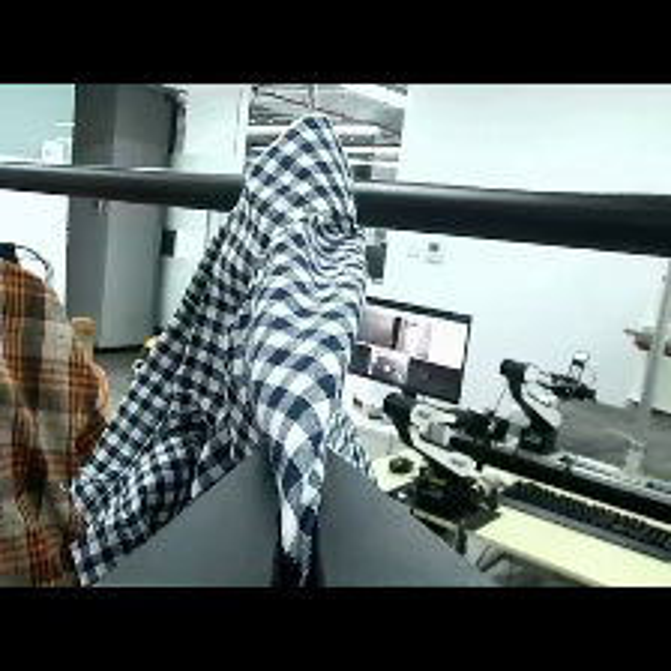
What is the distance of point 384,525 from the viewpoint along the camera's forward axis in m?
0.123

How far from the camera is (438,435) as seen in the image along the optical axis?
202.2 cm

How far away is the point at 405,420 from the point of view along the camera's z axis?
196.1cm

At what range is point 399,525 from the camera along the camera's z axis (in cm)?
12.2

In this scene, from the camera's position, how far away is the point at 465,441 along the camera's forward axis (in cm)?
204.6

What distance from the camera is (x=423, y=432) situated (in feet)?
6.582

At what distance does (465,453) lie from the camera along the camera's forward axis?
6.734 feet

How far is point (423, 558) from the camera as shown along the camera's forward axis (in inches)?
4.36

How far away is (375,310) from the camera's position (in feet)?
14.626
